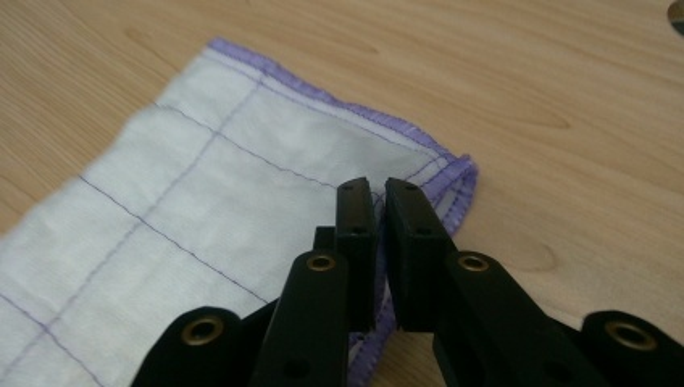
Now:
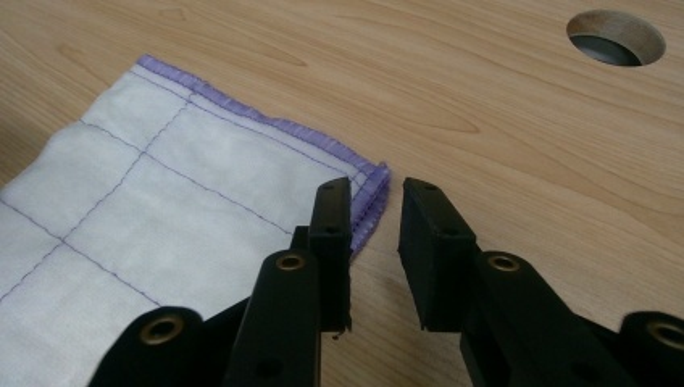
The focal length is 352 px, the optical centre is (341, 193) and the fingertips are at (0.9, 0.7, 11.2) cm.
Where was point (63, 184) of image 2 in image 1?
[141, 164]
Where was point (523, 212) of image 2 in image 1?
[624, 216]
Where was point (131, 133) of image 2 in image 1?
[204, 114]
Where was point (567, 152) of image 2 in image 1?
[673, 152]
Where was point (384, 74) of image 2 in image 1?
[462, 63]
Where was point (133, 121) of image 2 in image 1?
[206, 102]
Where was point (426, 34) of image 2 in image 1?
[506, 21]
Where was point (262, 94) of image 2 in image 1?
[333, 81]
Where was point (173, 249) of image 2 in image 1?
[249, 227]
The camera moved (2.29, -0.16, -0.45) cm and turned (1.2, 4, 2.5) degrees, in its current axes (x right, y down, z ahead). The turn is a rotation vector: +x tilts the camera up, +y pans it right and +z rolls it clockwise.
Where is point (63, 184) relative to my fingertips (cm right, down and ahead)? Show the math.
Match in image 1: (141, 164)
Lens distortion: small
Without the rotation = (141, 164) rotated by (-1.2, -4, -2.5) degrees = (106, 180)
Parallax in x = 106 - 63 = 43 px
Pixels from centre = 106 - 341 = -235 px
Depth = (focal length × move right - pixels from centre × move ahead) / parallax = (352 × 2.29 - (-235) × (-0.45)) / 43 = (806.08 - 105.75) / 43 = 700.33 / 43 = 16.3 cm
Right of the camera = (x - centre x) × depth / focal length = (63 - 341) × 16.3 / 352 = -12.9 cm
Down from the camera = (y - centre y) × depth / focal length = (184 - 193) × 16.3 / 352 = -0.4 cm
Offset = (right, down, depth) - fingertips = (-12.9, -0.4, 16.3) - (0.9, 0.7, 11.2) = (-13.8, -1.1, 5.1) cm
Is that point where the fingertips would close? no
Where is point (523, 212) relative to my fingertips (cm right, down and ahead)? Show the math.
Match in image 1: (624, 216)
Lens distortion: small
Without the rotation = (624, 216) rotated by (-1.2, -4, -2.5) degrees = (587, 211)
Parallax in x = 587 - 523 = 64 px
Pixels from centre = 587 - 341 = 246 px
Depth = (focal length × move right - pixels from centre × move ahead) / parallax = (352 × 2.29 - 246 × (-0.45)) / 64 = (806.08 - (-110.7)) / 64 = 916.78 / 64 = 14.3 cm
Right of the camera = (x - centre x) × depth / focal length = (523 - 341) × 14.3 / 352 = 7.4 cm
Down from the camera = (y - centre y) × depth / focal length = (212 - 193) × 14.3 / 352 = 0.8 cm
Offset = (right, down, depth) - fingertips = (7.4, 0.8, 14.3) - (0.9, 0.7, 11.2) = (6.5, 0.1, 3.1) cm
Is that point where the fingertips would close? no
